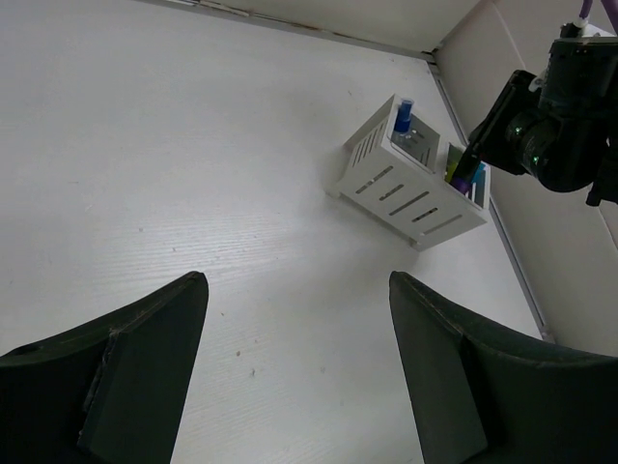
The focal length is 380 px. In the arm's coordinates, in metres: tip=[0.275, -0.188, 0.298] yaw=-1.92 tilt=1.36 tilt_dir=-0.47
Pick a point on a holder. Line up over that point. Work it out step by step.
Holder: at (406, 188)
Where the gripper would land: (170, 361)
Gap right in the image ≈ 0.250 m
Gap up in the image ≈ 0.221 m
Image right, in the arm's axes = (cos(yaw), sin(yaw)) = (cos(-1.92), sin(-1.92)) = (-0.342, -0.940)
Image up, in the arm's axes = (-sin(yaw), cos(yaw)) = (0.940, -0.342)
Move = gap right * image right + gap up * image up = 0.250 * (-0.342, -0.940) + 0.221 * (0.940, -0.342) = (0.122, -0.311) m
New position = tip + move = (0.275, -0.188) + (0.122, -0.311) = (0.397, -0.499) m
Length of the move = sqrt(0.122^2 + (-0.311)^2) = 0.334 m
Already lined up (within 0.02 m)? 0.334 >= 0.02, so no
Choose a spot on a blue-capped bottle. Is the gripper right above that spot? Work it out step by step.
Blue-capped bottle: at (404, 111)
Where the gripper would land: (170, 361)
Gap right in the image ≈ 0.224 m
Gap up in the image ≈ 0.308 m
Image right, in the arm's axes = (cos(yaw), sin(yaw)) = (cos(-1.92), sin(-1.92)) = (-0.342, -0.940)
Image up, in the arm's axes = (-sin(yaw), cos(yaw)) = (0.940, -0.342)
Move = gap right * image right + gap up * image up = 0.224 * (-0.342, -0.940) + 0.308 * (0.940, -0.342) = (0.213, -0.316) m
New position = tip + move = (0.275, -0.188) + (0.213, -0.316) = (0.488, -0.504) m
Length of the move = sqrt(0.213^2 + (-0.316)^2) = 0.381 m
Lined up (within 0.02 m)? 0.381 >= 0.02, so no
